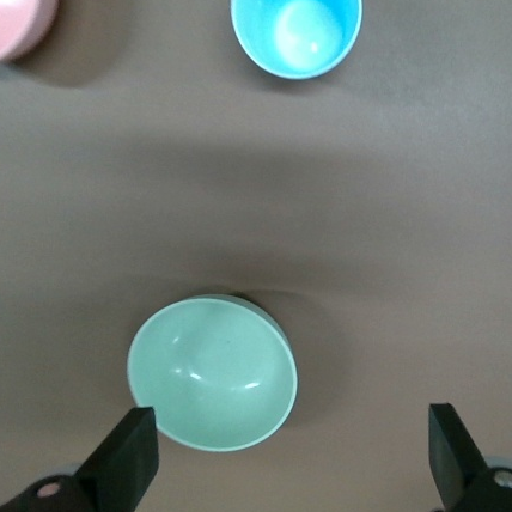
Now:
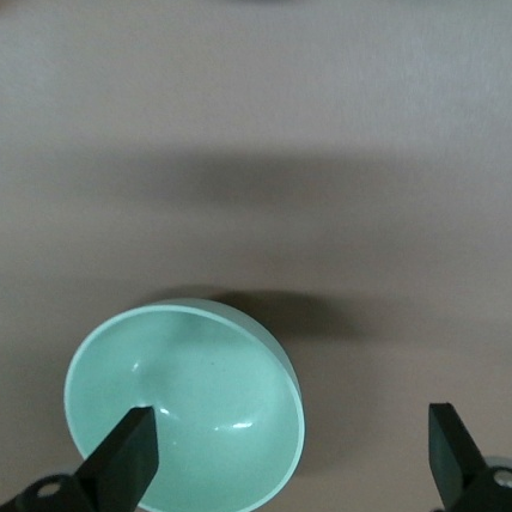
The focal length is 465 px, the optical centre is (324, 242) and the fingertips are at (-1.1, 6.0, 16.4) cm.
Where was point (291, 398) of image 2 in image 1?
[286, 367]
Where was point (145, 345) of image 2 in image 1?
[183, 327]
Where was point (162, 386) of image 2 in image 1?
[193, 358]
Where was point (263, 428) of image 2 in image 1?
[264, 389]
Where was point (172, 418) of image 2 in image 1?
[200, 381]
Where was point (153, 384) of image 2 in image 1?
[187, 357]
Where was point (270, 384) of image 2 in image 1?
[270, 358]
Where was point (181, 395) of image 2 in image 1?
[206, 365]
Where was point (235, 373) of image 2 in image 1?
[245, 349]
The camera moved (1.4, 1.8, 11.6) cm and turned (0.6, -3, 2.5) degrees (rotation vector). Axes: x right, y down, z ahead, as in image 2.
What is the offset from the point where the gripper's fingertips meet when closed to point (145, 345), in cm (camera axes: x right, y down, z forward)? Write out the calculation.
Match in image 1: (183, 327)
Lens distortion: small
Corrected for the turn = (183, 327) rotated by (-0.6, 3, -2.5) degrees = (213, 336)
Parallax in x = 213 - 145 = 68 px
Pixels from centre = 213 - 324 = -111 px
Depth = (focal length * move right - pixels from centre * move ahead) / parallax = (465 * 1.4 - (-111) * 11.6) / 68 = (651 - (-1287.6)) / 68 = 1938.6 / 68 = 28.5 cm
Right of the camera: about -11.1 cm
Down from the camera: about 6.4 cm
Offset = (right, down, depth) - fingertips = (-11.1, 6.4, 28.5) - (-1.1, 6.0, 16.4) = (-10.0, 0.4, 12.1) cm
Between the fingers? no
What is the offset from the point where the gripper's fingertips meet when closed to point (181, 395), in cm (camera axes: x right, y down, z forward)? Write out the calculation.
Match in image 1: (206, 365)
Lens distortion: small
Corrected for the turn = (206, 365) rotated by (-0.6, 3, -2.5) degrees = (237, 373)
Parallax in x = 237 - 181 = 56 px
Pixels from centre = 237 - 324 = -87 px
Depth = (focal length * move right - pixels from centre * move ahead) / parallax = (465 * 1.4 - (-87) * 11.6) / 56 = (651 - (-1009.2)) / 56 = 1660.2 / 56 = 29.6 cm
Right of the camera = (x - centre x) * depth / focal length = (181 - 324) * 29.6 / 465 = -9.1 cm
Down from the camera = (y - centre y) * depth / focal length = (395 - 242) * 29.6 / 465 = 9.7 cm
Offset = (right, down, depth) - fingertips = (-9.1, 9.7, 29.6) - (-1.1, 6.0, 16.4) = (-8.0, 3.7, 13.2) cm
Between the fingers? no
